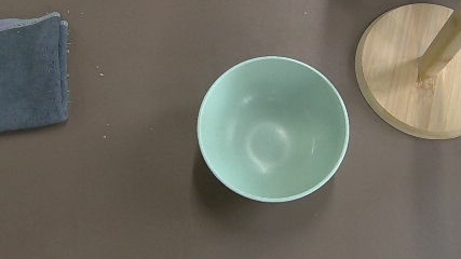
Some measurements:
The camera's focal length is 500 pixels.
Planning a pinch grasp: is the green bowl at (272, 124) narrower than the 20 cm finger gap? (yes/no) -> yes
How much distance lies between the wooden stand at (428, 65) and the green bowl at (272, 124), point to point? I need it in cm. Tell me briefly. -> ~16.3 cm
